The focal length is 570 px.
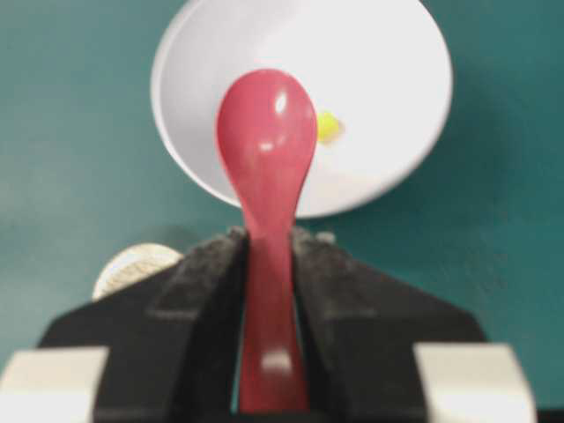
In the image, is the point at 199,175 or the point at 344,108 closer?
the point at 199,175

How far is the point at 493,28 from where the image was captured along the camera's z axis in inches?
14.36

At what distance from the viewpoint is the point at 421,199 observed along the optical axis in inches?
13.45

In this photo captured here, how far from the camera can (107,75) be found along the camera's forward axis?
38.2 centimetres

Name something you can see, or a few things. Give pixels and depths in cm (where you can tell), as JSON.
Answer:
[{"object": "spoon", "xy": [266, 132]}, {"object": "bowl", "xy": [388, 80], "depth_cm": 33.8}, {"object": "block", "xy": [330, 127], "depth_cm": 33.5}]

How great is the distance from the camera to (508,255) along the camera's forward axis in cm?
32.8

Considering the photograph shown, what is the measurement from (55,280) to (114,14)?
0.608 ft

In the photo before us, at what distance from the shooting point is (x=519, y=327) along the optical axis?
31.8 centimetres

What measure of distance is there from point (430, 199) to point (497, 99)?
0.254 ft

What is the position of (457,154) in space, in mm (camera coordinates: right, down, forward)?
(108, -40, 346)

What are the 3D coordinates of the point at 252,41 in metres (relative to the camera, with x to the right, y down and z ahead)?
(-0.016, -0.110, 0.352)

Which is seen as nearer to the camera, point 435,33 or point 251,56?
point 435,33

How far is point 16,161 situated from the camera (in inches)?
14.67

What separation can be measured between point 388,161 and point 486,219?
0.08 m

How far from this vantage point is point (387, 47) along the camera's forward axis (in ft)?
1.10

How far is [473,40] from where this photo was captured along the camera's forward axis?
0.36 m

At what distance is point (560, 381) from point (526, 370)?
0.059 ft
